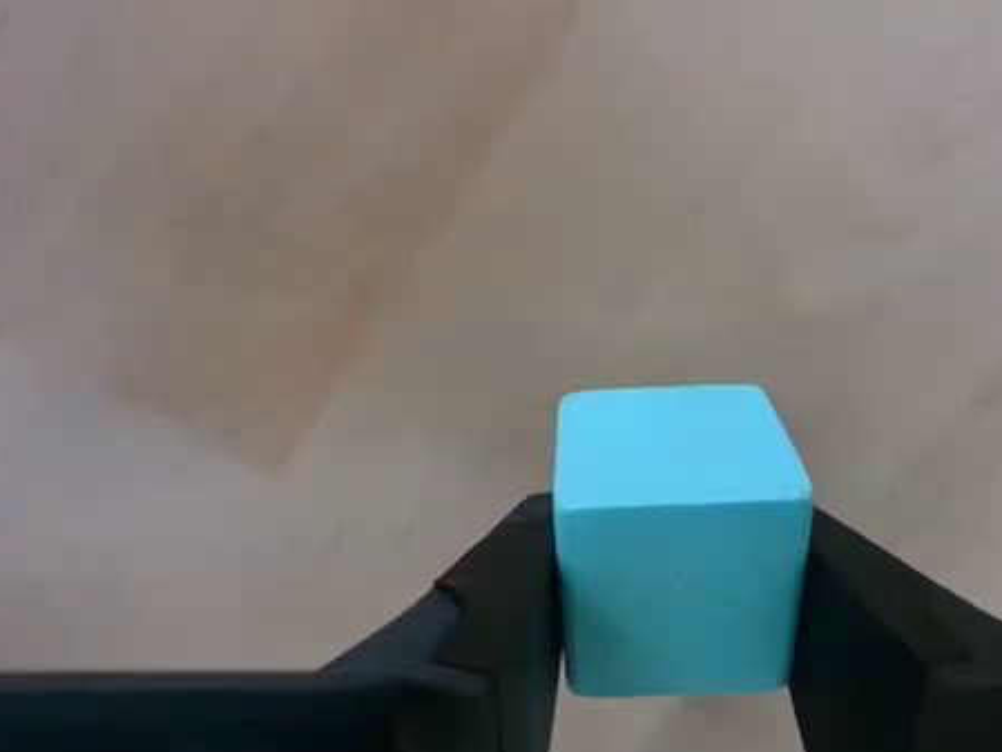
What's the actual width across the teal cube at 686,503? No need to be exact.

1 in.

